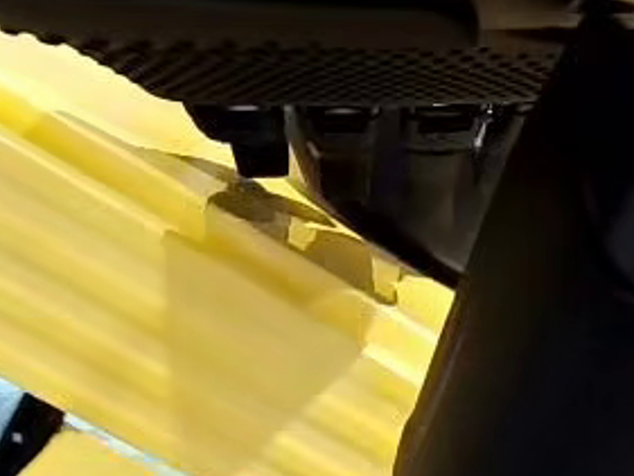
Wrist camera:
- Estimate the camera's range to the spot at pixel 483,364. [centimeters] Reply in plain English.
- Maybe 7.6 cm.
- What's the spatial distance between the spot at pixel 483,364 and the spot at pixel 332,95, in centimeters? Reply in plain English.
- About 3.9 cm apart.
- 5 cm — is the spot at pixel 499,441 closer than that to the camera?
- No.
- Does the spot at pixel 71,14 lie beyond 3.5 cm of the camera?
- Yes.
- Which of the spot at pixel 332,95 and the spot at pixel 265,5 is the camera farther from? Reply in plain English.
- The spot at pixel 332,95.
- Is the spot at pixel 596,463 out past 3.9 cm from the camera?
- Yes.
